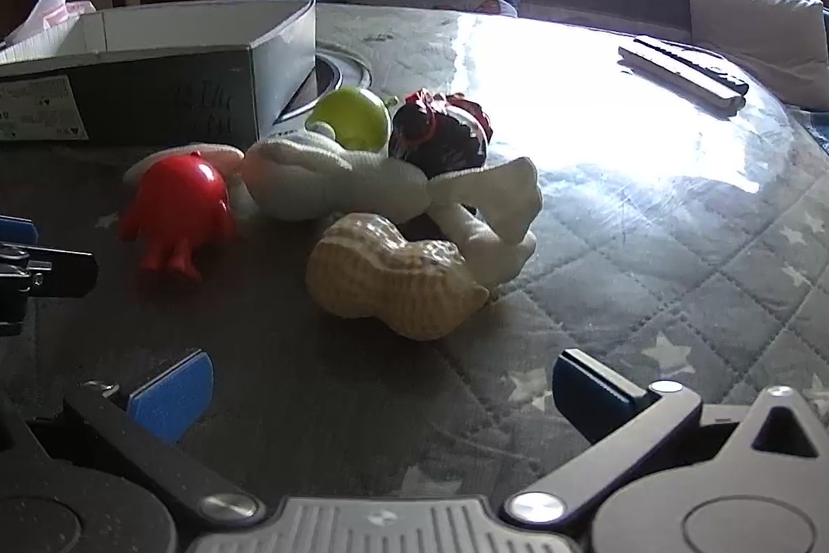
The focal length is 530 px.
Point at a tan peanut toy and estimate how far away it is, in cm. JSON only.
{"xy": [390, 278], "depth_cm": 20.2}
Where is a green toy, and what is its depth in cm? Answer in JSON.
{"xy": [351, 115], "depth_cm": 30.4}
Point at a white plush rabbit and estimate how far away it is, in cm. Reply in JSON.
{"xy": [354, 179], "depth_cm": 24.9}
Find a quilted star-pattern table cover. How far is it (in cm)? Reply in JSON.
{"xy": [701, 246], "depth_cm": 26.8}
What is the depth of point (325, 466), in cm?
16.9
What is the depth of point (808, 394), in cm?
17.6
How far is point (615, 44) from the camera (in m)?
0.60
